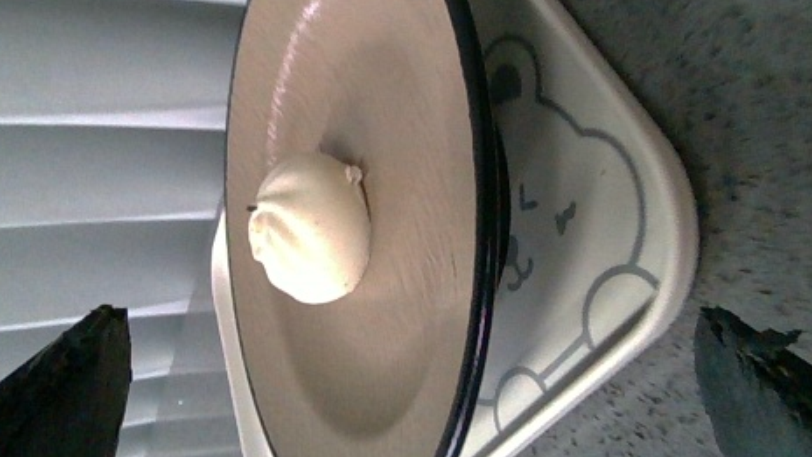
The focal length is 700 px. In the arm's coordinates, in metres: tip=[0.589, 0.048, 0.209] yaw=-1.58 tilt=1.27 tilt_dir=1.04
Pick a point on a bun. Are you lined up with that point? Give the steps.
Bun: pixel (307, 228)
Going straight down, the gripper lands at: (810, 293)
Error right in the picture ~ -0.138 m
Error up in the picture ~ -0.002 m
Picture right, in the arm's axes = (cos(yaw), sin(yaw)) = (cos(-1.58), sin(-1.58)) = (-0.009, -1.000)
Picture up, in the arm's axes = (-sin(yaw), cos(yaw)) = (1.000, -0.009)
Move = error right * picture right + error up * picture up = -0.138 * (-0.009, -1.000) + (-0.002) * (1.000, -0.009) = (-0.001, 0.138) m
Target = tip + move = (0.589, 0.048) + (-0.001, 0.138) = (0.588, 0.186) m
Length of the move = sqrt((-0.001)**2 + 0.138**2) = 0.138 m
Lined up (within 0.02 m)? 0.138 >= 0.02, so no
